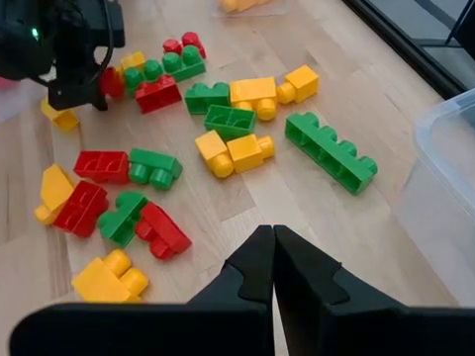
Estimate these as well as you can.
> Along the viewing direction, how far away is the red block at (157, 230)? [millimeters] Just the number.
360
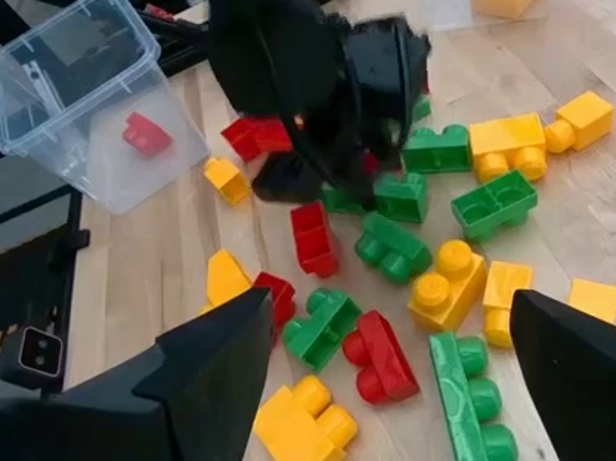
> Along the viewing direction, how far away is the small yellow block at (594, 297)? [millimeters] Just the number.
329
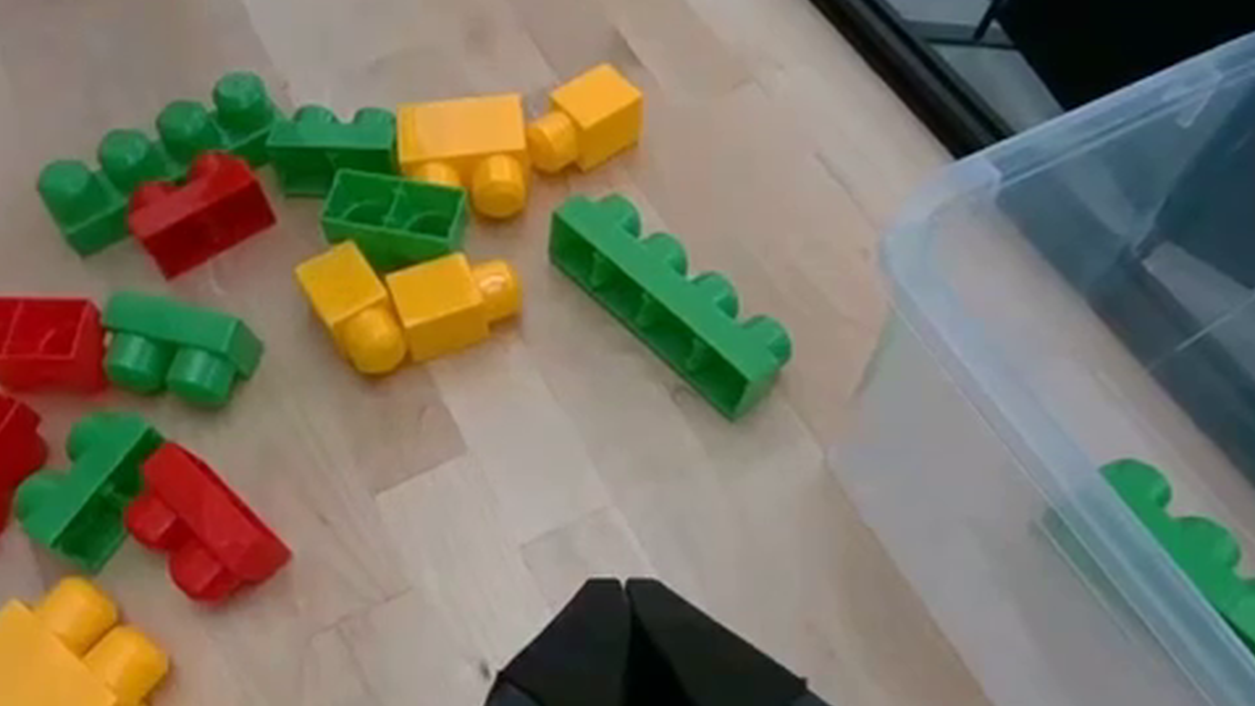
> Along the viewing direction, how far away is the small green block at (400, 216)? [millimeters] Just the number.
399
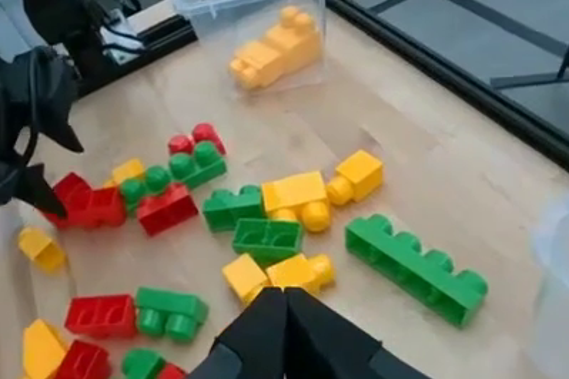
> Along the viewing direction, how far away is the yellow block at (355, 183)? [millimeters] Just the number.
458
